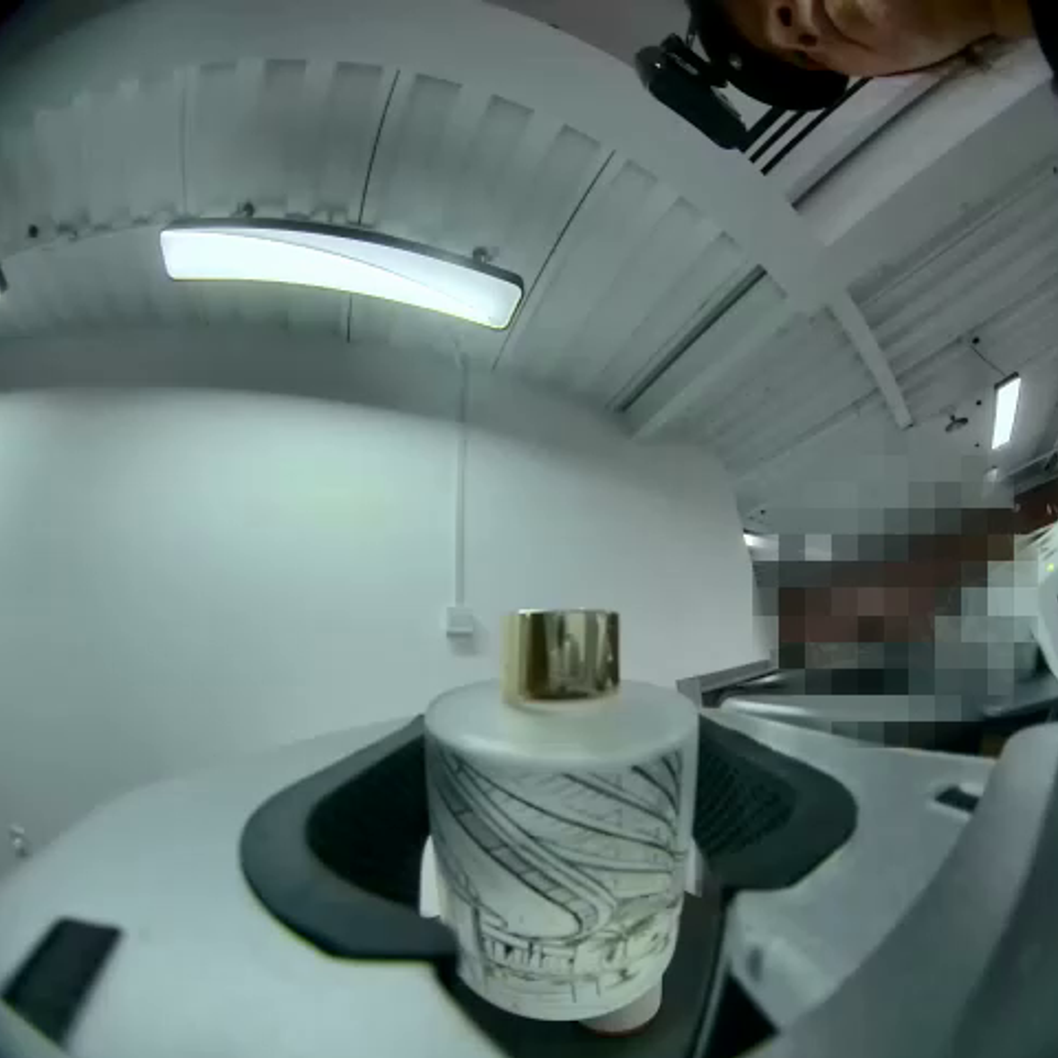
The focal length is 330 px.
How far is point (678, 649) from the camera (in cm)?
152.1
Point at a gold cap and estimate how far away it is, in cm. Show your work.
Location: (564, 652)
Edge pixels: (559, 610), (559, 704)
Apparent span = 704 - 610 = 94 px
True span ≈ 2.1 cm
Distance = focal length × true span / apparent span = 330 × 2.1 / 94 = 7.4 cm
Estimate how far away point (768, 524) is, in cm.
312.6
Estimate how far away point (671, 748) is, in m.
0.061
